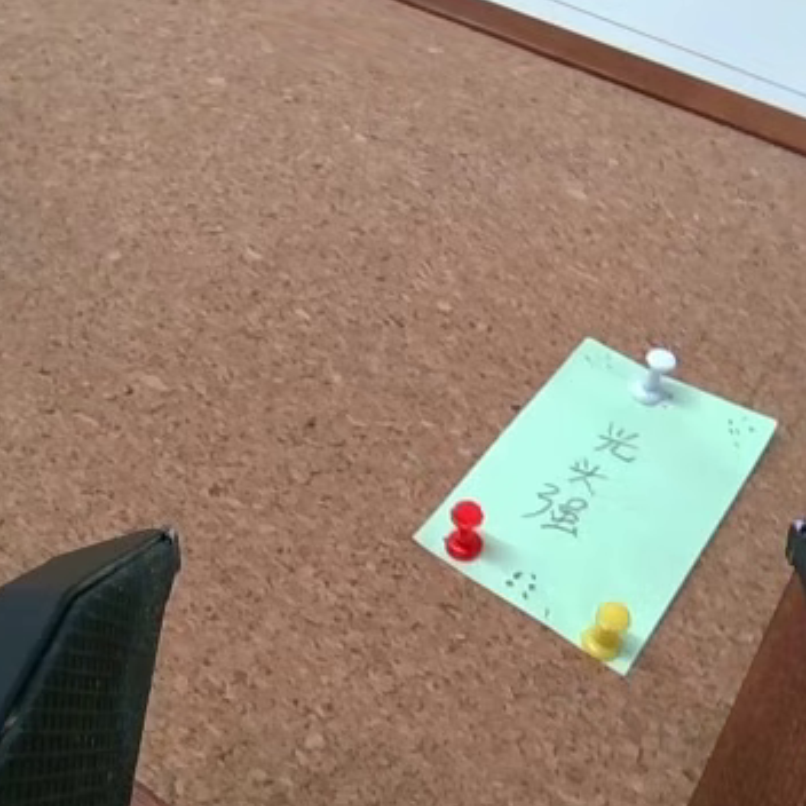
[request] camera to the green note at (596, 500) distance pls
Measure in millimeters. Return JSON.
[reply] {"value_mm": 195}
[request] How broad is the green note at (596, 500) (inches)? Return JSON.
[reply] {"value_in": 2.0}
